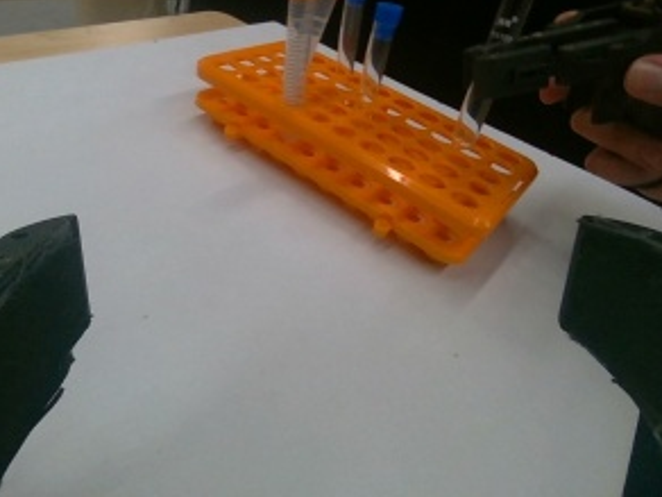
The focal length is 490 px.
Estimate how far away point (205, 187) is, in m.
0.335
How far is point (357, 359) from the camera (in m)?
0.249
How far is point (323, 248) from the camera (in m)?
0.312
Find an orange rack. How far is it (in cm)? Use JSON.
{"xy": [434, 187], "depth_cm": 31.2}
